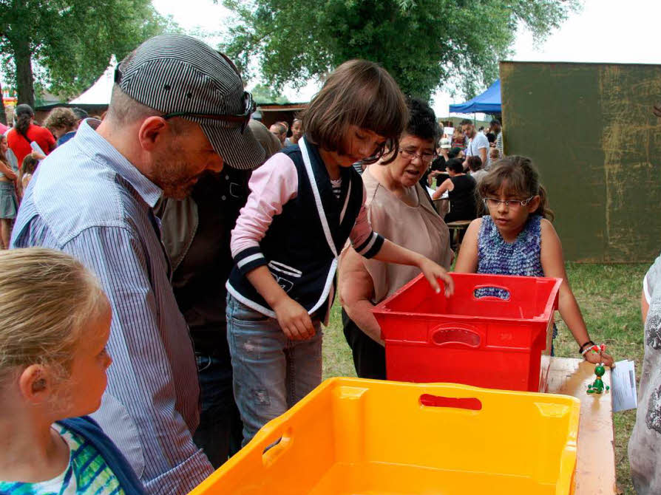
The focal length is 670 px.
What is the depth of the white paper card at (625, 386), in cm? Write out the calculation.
Opposite edges: (621, 360), (625, 411)
Actual size ≈ 15.9 cm
Size in pixels = √((625 - 621)² + (411 - 360)²) = 51 px
Depth = focal length × actual size / size in pixels = 670 × 15.9 / 51 = 208.9 cm
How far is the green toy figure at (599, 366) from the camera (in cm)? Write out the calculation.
Opposite edges: (597, 344), (597, 394)
Actual size ≈ 16.2 cm
Size in pixels = 394 - 344 = 50 px
Depth = focal length × actual size / size in pixels = 670 × 16.2 / 50 = 217.1 cm
